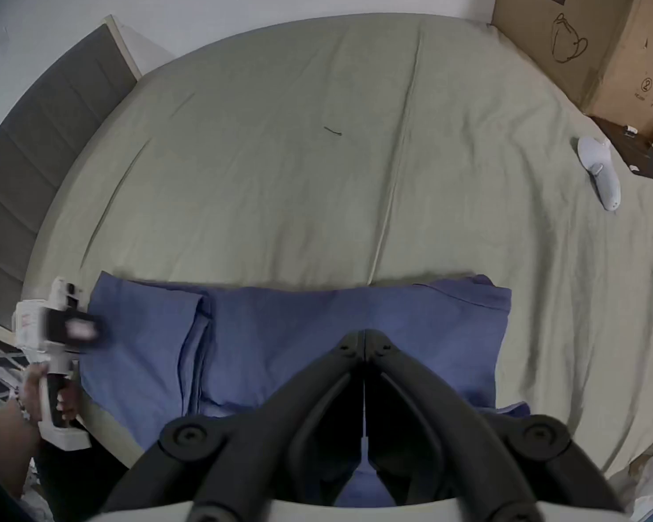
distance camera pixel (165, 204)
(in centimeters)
Roughly 30.7 cm.
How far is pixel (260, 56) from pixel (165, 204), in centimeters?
Roughly 45.0 cm.
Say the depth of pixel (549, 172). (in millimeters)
Estimated at 218 mm.
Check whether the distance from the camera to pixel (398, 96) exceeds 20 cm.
Yes.
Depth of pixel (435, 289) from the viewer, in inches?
About 7.6 in.
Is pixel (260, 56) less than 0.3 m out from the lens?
No.
